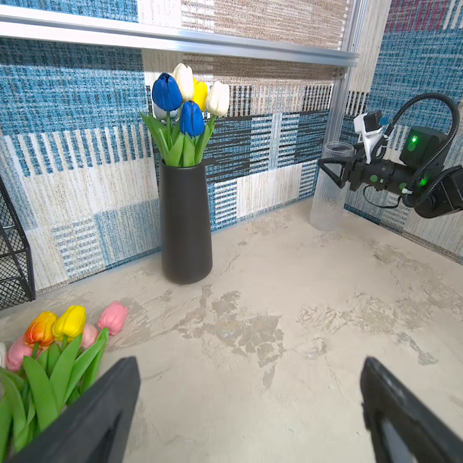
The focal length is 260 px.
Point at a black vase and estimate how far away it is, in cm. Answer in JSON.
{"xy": [183, 185], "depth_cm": 40.9}
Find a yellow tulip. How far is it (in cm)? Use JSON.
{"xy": [70, 323], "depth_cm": 34.0}
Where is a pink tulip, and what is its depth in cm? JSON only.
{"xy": [113, 317], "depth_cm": 39.0}
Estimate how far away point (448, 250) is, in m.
0.67
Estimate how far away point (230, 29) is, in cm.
51.4
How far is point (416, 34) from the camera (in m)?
0.60
